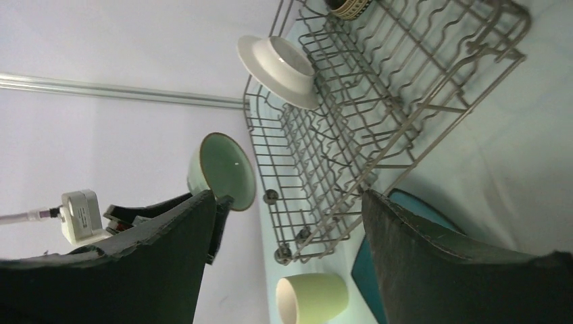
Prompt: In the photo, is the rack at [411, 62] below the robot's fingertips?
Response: No.

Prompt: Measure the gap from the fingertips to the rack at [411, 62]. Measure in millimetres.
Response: 303 mm.

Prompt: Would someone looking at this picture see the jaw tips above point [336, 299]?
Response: Yes.

